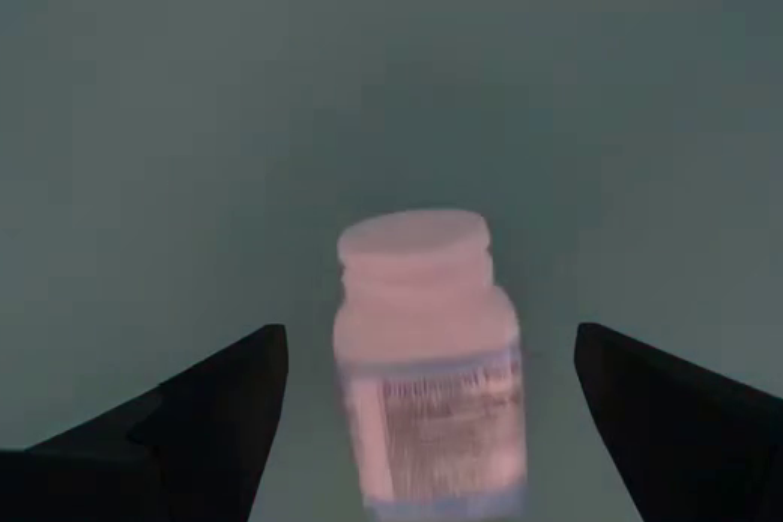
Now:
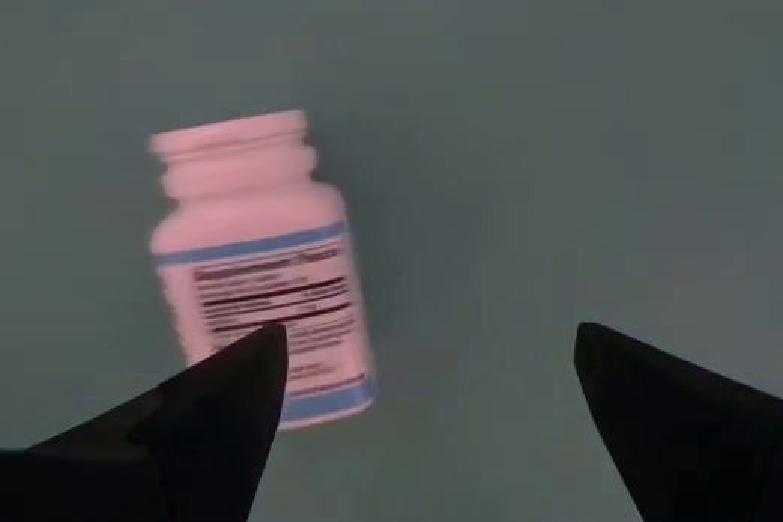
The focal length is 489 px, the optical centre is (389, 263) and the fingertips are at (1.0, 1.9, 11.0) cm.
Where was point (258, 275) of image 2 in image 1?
[440, 388]
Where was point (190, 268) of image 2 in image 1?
[379, 380]
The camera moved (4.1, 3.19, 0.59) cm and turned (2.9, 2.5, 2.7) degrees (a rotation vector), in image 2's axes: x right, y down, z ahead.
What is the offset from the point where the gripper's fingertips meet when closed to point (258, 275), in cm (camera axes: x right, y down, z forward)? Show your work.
Same point in image 1: (440, 388)
Lens distortion: small
With the camera's turn undone = (440, 388) rotated by (-2.9, -2.5, -2.7) degrees = (426, 412)
Parallax in x = 426 − 258 = 168 px
Pixels from centre = 426 − 389 = 37 px
Depth = (focal length × move right − pixels from centre × move ahead) ÷ parallax = (489 × 4.1 − 37 × 0.59) ÷ 168 = (2004.9 − 21.83) ÷ 168 = 1983.07 ÷ 168 = 11.8 cm
Right of the camera = (x − centre x) × depth ÷ focal length = (258 − 389) × 11.8 ÷ 489 = -3.2 cm
Down from the camera = (y − centre y) × depth ÷ focal length = (275 − 263) × 11.8 ÷ 489 = 0.3 cm
From the fingertips = (right, down, depth) − fingertips = (-3.2, 0.3, 11.8) − (1.0, 1.9, 11.0) = (-4.2, -1.6, 0.8) cm
Between the fingers? maybe
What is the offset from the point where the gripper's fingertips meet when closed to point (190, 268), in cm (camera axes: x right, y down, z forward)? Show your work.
Same point in image 1: (379, 380)
Lens distortion: small
With the camera's turn undone = (379, 380) rotated by (-2.9, -2.5, -2.7) degrees = (364, 408)
Parallax in x = 364 − 190 = 174 px
Pixels from centre = 364 − 389 = -25 px
Depth = (focal length × move right − pixels from centre × move ahead) ÷ parallax = (489 × 4.1 − (-25) × 0.59) ÷ 174 = (2004.9 − (-14.75)) ÷ 174 = 2019.65 ÷ 174 = 11.6 cm
Right of the camera = (x − centre x) × depth ÷ focal length = (190 − 389) × 11.6 ÷ 489 = -4.7 cm
Down from the camera = (y − centre y) × depth ÷ focal length = (268 − 263) × 11.6 ÷ 489 = 0.1 cm
From the fingertips = (right, down, depth) − fingertips = (-4.7, 0.1, 11.6) − (1.0, 1.9, 11.0) = (-5.7, -1.8, 0.6) cm
Between the fingers? no
